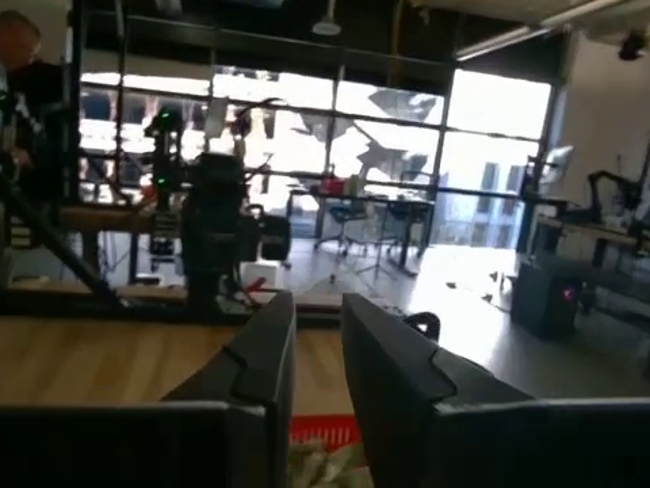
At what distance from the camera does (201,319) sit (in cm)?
72.5

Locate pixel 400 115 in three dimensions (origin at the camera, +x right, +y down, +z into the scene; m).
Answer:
(0.778, -1.348, 4.722)

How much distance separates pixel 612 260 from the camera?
3604mm

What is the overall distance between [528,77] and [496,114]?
49.8 centimetres

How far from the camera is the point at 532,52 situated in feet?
15.775

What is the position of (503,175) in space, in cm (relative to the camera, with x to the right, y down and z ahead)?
(191.2, -74.1, 494.7)

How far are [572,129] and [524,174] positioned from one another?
65.7 centimetres

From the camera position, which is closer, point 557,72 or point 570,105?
point 570,105

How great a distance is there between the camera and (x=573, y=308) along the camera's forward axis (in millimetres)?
3420

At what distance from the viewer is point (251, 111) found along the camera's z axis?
4.390 metres

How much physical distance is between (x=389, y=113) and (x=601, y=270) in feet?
8.024

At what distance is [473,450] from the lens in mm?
54

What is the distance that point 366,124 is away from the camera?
4665 millimetres

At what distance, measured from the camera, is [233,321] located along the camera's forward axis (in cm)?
73.8

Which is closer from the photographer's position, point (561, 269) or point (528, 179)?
point (561, 269)

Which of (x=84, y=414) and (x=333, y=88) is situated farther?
(x=333, y=88)

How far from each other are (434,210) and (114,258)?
3.476m

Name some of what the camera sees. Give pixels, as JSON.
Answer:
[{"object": "person", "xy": [3, 53]}]
